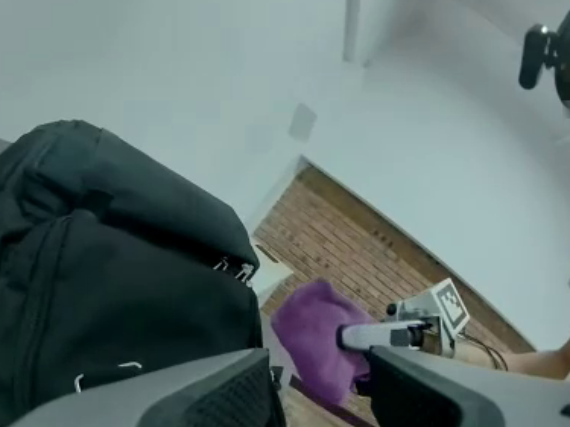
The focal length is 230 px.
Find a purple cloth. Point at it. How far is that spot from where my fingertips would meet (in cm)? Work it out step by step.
Where the fingertips would meet: at (331, 345), depth ≈ 11.0 cm
Purple cloth: at (309, 319), depth ≈ 20.4 cm
Forward = object depth − fingertip depth = 20.4 − 11.0 = 9.4 cm
Right of the fingertips ≈ -1.4 cm
Down from the fingertips ≈ 2.0 cm
Distance = √(forward² + right² + down²) = √(9.4² + (-1.4)² + 2.0²) = 9.7 cm
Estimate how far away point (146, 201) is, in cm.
20.3
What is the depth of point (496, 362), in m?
0.253
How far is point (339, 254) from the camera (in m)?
1.643
